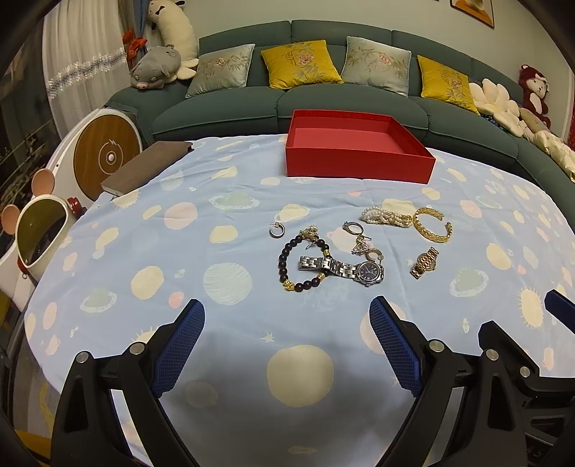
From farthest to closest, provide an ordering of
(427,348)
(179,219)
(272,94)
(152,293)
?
(272,94)
(179,219)
(152,293)
(427,348)

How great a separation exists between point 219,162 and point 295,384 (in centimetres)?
37.4

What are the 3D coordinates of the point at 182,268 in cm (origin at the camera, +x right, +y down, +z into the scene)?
(-11.7, 3.0, 22.5)

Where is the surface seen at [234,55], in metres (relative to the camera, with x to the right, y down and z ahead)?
(-0.338, -1.159, 0.997)

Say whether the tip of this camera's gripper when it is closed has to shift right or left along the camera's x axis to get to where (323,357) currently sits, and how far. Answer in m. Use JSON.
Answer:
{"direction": "right", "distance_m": 0.028}

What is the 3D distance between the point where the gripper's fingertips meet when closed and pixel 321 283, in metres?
0.08

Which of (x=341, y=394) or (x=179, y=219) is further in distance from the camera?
(x=179, y=219)

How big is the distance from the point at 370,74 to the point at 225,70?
0.86m

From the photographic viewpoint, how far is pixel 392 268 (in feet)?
0.70

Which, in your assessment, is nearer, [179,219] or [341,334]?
[341,334]

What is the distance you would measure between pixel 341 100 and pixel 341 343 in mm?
986

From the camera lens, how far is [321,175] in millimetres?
329

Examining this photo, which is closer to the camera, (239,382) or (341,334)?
(239,382)

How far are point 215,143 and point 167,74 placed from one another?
0.98 meters

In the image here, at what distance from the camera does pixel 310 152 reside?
301 millimetres

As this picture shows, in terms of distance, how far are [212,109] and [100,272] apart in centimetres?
95.6

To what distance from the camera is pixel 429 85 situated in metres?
0.90

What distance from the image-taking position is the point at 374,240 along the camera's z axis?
0.24 metres

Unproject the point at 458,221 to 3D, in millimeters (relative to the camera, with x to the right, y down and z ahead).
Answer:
(246, -29, 254)

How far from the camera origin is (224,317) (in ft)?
0.61

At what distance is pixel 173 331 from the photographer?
0.08 meters

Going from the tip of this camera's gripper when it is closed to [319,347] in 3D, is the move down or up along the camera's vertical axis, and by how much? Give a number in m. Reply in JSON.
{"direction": "down", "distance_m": 0.051}

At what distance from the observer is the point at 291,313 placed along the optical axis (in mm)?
188

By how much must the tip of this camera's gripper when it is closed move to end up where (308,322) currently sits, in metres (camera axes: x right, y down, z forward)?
(0.017, 0.034, 0.050)

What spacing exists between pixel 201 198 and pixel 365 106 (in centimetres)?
86.3

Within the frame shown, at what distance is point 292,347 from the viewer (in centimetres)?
16.6

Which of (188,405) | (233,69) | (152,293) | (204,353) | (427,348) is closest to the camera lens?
(427,348)
